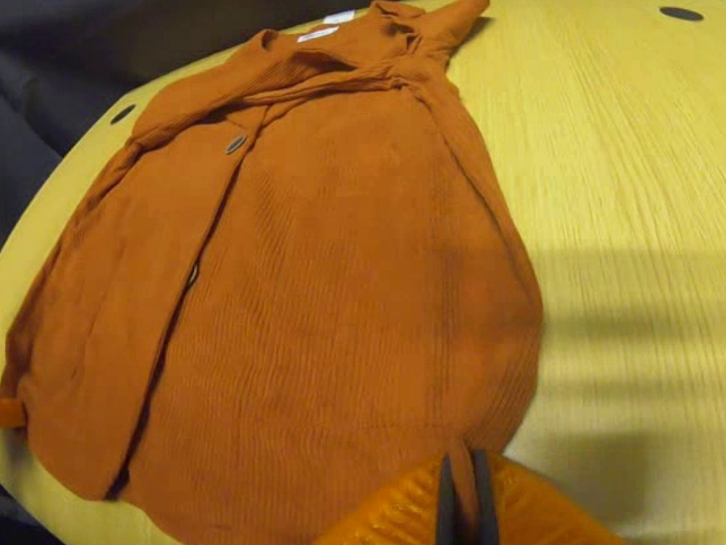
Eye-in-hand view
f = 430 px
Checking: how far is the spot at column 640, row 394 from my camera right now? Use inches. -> The spot at column 640, row 394 sits about 4.8 inches away.
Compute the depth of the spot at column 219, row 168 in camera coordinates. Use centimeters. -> The spot at column 219, row 168 sits about 28.8 centimeters away.
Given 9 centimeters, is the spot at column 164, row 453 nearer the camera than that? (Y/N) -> N.
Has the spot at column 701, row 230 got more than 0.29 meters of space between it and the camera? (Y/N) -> N.
